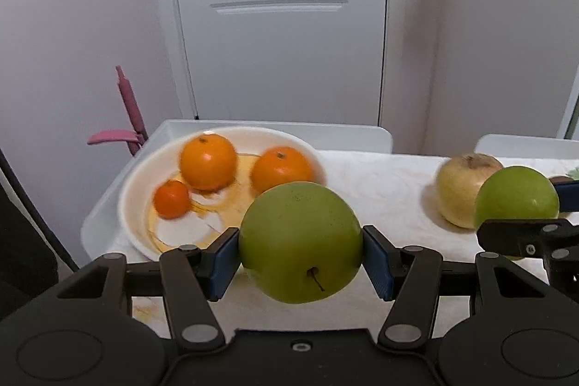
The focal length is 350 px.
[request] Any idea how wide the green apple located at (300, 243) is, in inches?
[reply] The physical width of the green apple located at (300, 243) comes out to 1.9 in.
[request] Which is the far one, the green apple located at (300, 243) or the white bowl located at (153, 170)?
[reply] Between the green apple located at (300, 243) and the white bowl located at (153, 170), the one lying at greater depth is the white bowl.
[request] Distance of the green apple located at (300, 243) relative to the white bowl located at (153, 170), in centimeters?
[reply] Measured in 3D, the distance from the white bowl located at (153, 170) to the green apple located at (300, 243) is 27.3 cm.
